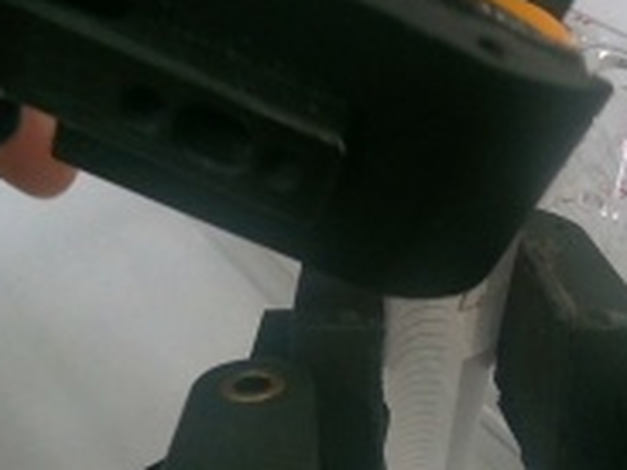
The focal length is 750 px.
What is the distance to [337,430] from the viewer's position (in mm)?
77

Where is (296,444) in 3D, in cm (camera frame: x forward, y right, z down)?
(6.4, -0.1, 1.8)

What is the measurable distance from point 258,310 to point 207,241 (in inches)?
1.43

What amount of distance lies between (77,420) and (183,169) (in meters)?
0.163

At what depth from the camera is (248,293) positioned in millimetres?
237

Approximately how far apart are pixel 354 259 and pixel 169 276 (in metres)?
0.181

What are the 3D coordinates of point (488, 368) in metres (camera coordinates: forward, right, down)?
(0.093, 0.022, 0.017)

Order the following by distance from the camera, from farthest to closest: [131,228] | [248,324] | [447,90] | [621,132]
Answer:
[131,228] → [248,324] → [621,132] → [447,90]

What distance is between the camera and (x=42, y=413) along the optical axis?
21.3 centimetres

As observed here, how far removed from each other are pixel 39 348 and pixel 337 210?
0.184 meters

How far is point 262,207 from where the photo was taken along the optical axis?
70 mm

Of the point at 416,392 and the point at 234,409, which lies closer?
the point at 234,409

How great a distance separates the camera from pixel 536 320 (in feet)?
0.263

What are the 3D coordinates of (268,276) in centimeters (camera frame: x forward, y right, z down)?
(24.1, -1.4, 1.3)

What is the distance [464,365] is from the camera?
0.293 feet

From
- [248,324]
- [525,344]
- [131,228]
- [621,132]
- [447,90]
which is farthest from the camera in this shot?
[131,228]

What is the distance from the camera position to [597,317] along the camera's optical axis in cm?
7.3

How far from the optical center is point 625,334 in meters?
0.072

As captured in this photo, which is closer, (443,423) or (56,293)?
(443,423)

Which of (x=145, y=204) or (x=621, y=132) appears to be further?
(x=145, y=204)

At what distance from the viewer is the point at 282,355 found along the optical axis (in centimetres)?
8.3

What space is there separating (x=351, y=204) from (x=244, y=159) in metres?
0.010
